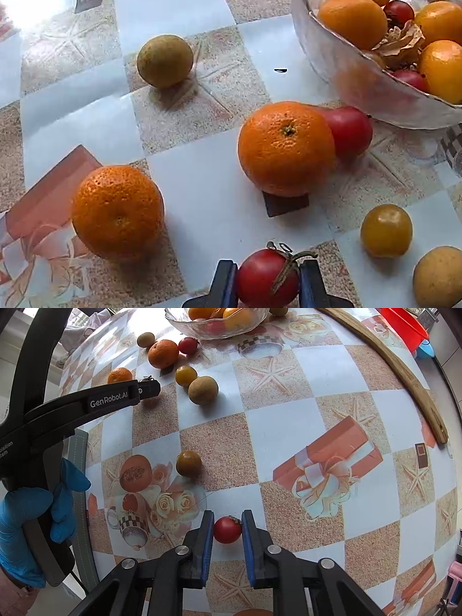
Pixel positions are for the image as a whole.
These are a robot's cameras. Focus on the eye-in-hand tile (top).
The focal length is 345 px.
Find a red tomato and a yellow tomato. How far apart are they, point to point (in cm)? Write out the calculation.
Red tomato: pixel (265, 287), depth: about 11.0 cm
Yellow tomato: pixel (387, 231), depth: about 12.9 cm
Offset across the image: about 5.0 cm
Depth offset = 12.9 - 11.0 = 1.9 cm
Total distance = sqrt(offset across the image^2 + depth offset^2) = sqrt(5.0^2 + 1.9^2) = 5.3 cm
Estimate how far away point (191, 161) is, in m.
0.15
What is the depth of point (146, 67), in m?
0.14
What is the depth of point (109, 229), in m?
0.11
